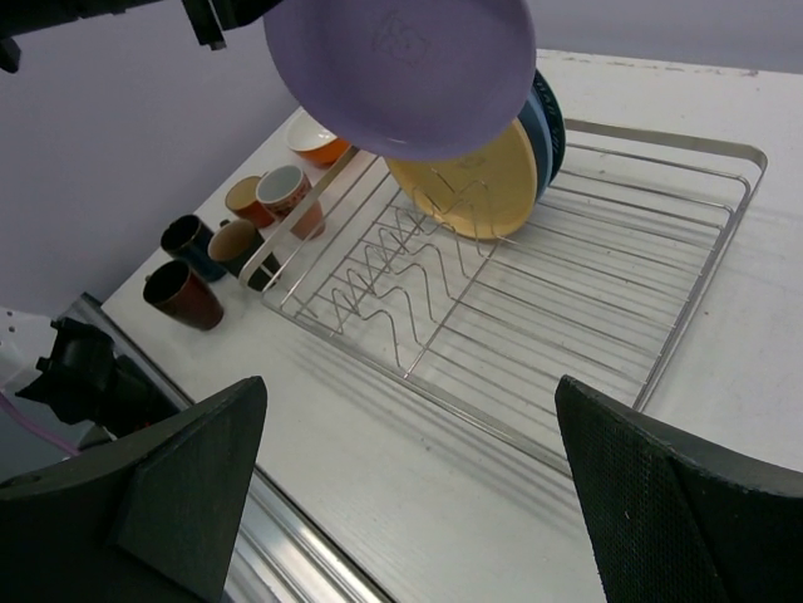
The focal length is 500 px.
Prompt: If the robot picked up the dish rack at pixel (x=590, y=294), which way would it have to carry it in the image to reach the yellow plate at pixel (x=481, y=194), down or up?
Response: up

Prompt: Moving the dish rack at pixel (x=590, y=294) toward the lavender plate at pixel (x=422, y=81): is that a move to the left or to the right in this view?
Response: left

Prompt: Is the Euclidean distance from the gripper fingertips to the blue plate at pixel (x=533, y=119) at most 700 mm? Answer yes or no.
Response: yes

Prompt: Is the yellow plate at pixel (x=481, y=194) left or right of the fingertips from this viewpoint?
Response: right

